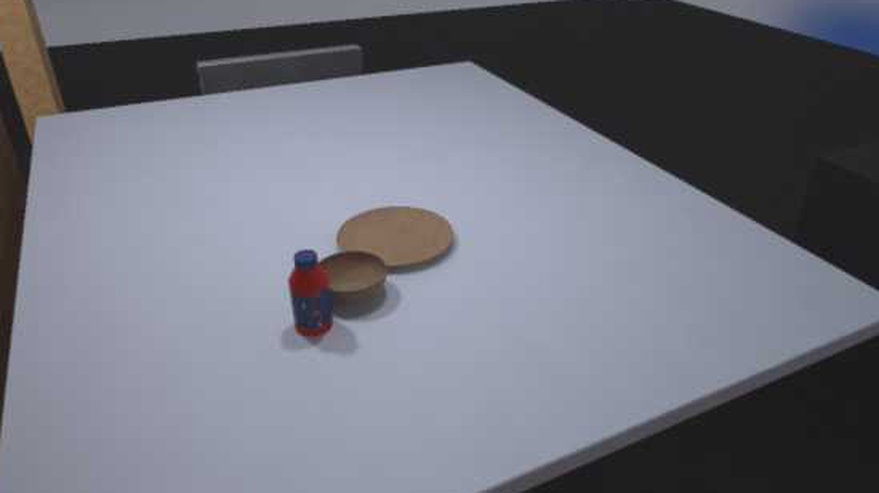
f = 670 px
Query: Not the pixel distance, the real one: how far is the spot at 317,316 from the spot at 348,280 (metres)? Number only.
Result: 0.13
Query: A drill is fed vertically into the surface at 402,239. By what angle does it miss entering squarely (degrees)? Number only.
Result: 0
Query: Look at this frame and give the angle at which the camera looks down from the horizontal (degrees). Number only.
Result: 31
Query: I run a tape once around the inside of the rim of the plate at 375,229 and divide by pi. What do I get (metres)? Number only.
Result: 0.19
